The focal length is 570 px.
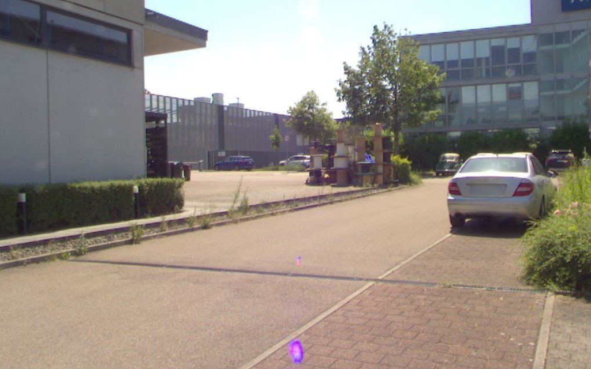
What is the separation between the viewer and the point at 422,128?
47.8 m

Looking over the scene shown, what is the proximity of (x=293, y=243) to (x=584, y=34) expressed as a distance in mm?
42058

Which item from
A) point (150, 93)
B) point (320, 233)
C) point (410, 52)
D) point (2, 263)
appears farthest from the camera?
point (410, 52)

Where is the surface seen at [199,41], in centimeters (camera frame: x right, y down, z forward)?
(-293, -424, 1727)

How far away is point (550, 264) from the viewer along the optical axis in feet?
21.4

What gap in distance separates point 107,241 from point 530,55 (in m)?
49.0

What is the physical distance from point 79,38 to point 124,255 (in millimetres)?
8767

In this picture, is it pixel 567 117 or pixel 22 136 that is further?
pixel 567 117

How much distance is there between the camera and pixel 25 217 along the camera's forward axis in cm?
1031

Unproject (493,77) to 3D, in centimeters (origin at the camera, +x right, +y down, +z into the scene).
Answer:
(1625, -844, 4604)

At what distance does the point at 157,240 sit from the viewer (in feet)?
35.5

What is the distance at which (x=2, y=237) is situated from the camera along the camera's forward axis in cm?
984

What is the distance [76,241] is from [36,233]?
880 millimetres

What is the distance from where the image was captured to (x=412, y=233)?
10.9 meters

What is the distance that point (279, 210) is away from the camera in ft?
51.9

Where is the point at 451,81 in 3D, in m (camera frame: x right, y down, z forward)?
(13.67, -8.68, 49.04)

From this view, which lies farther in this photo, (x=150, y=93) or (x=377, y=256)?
(x=150, y=93)

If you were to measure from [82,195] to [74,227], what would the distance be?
680 millimetres

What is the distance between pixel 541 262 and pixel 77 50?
10.9 meters

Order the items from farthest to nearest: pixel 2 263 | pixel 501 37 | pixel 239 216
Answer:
pixel 501 37
pixel 239 216
pixel 2 263

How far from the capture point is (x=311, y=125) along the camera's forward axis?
159 feet

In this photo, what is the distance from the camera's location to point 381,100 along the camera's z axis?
3814cm

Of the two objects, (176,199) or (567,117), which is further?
(567,117)
